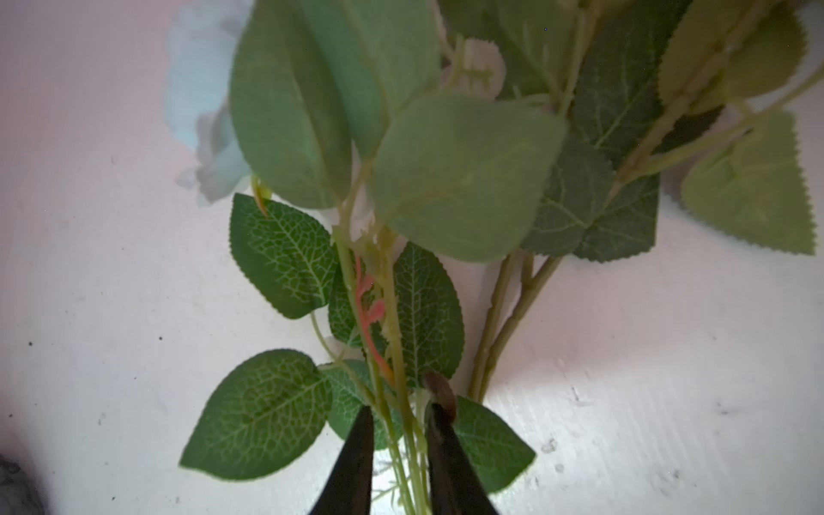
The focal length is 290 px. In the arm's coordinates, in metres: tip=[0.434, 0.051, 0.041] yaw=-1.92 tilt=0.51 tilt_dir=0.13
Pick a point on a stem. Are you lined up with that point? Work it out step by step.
Stem: pixel (530, 292)
Where the gripper would land: (395, 413)
Gap right in the image ≈ 0.046 m
Gap up in the image ≈ 0.037 m
Image right, in the arm's axes = (cos(yaw), sin(yaw)) = (cos(-1.92), sin(-1.92)) = (-0.342, -0.940)
Image up, in the arm's axes = (-sin(yaw), cos(yaw)) = (0.940, -0.342)
Move = gap right · image right + gap up · image up = 0.046 · (-0.342, -0.940) + 0.037 · (0.940, -0.342) = (0.019, -0.056) m
Target = tip + move = (0.434, 0.051) + (0.019, -0.056) = (0.453, -0.005) m
Length of the move = √(0.019² + (-0.056)²) = 0.059 m
Lined up (within 0.02 m)? 0.059 ≥ 0.02, so no
